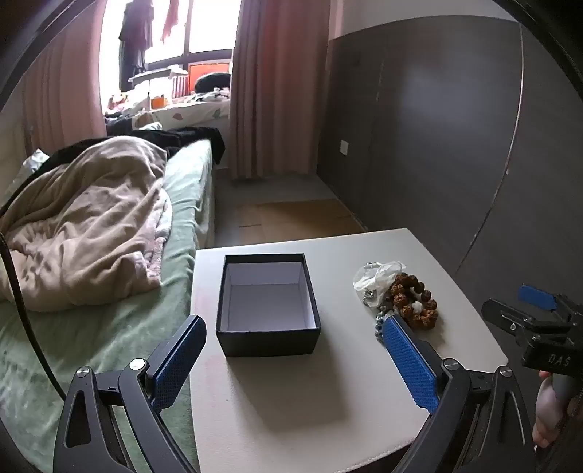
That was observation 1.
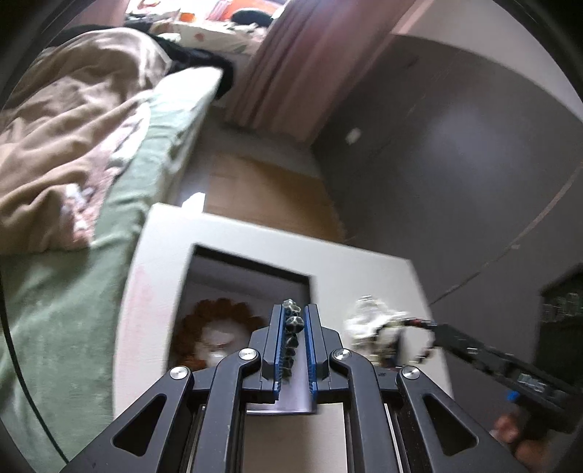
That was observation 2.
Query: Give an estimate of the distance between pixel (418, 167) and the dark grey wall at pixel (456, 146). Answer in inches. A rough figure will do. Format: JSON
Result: {"value_in": 8}
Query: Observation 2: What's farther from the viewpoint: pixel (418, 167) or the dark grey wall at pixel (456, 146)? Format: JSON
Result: {"value": "pixel (418, 167)"}
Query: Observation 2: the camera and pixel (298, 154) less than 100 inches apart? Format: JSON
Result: {"value": true}
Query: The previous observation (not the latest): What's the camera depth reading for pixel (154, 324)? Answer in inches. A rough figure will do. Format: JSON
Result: {"value_in": 10}
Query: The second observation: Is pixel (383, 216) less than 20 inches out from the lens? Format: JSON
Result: {"value": false}
